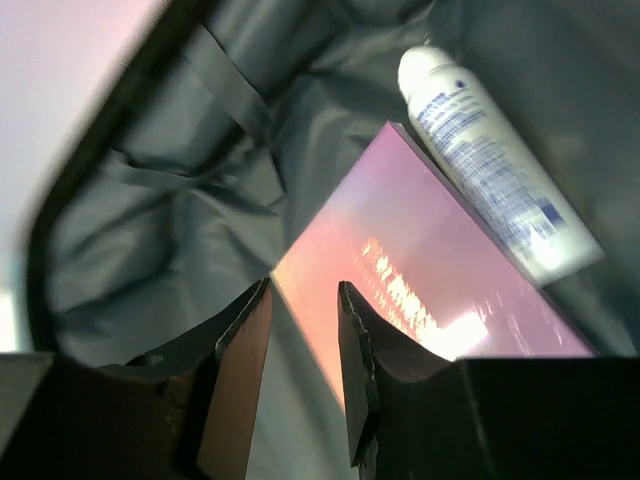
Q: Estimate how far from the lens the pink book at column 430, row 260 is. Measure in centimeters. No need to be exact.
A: 21 cm from the camera.
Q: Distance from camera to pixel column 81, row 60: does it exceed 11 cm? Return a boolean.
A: True
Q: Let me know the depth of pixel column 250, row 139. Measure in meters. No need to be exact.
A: Looks like 0.30 m.
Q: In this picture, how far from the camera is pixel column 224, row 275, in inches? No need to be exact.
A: Roughly 13 in from the viewpoint.
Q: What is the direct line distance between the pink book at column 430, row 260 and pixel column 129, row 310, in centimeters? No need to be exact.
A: Around 28 cm.
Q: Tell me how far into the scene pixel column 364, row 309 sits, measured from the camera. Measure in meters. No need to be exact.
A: Close to 0.11 m.
